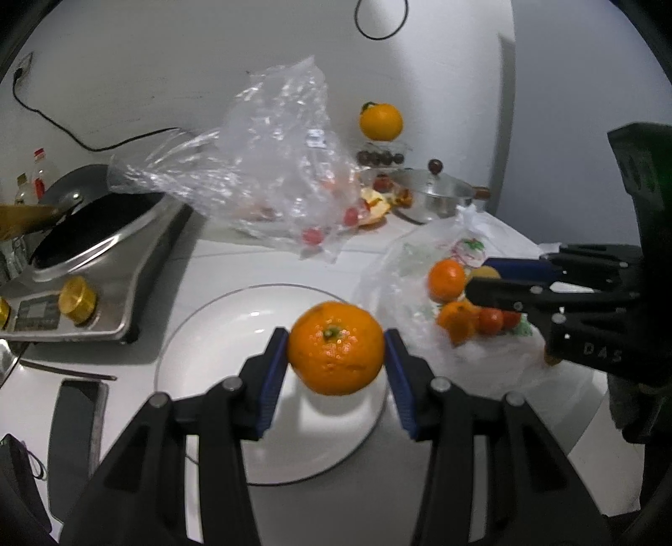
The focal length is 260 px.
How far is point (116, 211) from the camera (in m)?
0.254
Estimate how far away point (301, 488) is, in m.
0.120
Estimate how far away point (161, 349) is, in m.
0.206
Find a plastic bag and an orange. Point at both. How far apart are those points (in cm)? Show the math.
Plastic bag: pixel (274, 173), depth ≈ 30.7 cm
Orange: pixel (337, 342), depth ≈ 10.0 cm
Difference in the image plane ≈ 17.2 cm
Depth difference = 30.7 − 10.0 = 20.7 cm
Straight-line distance = √(difference in the image plane² + depth difference²) = √(17.2² + 20.7²) = 26.9 cm
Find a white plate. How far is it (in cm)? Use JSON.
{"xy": [313, 431], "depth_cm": 15.2}
